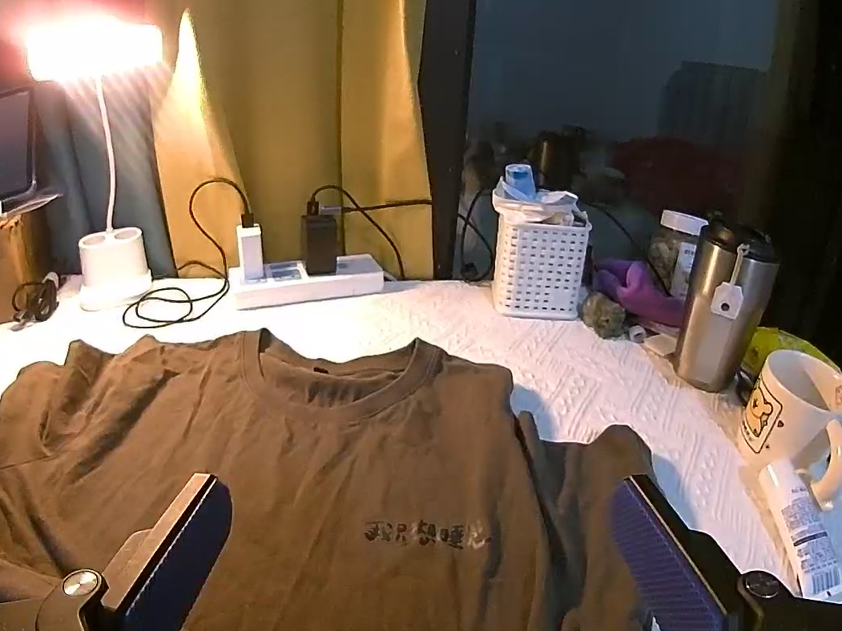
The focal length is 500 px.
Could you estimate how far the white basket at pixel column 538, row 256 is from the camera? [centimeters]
About 52.6 cm
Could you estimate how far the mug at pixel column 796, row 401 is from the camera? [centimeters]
About 30.2 cm
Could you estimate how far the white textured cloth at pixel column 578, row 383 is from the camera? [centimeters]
About 45.4 cm
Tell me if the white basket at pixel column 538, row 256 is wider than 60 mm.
Yep
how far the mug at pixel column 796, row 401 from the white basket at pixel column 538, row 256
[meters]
About 0.310 m
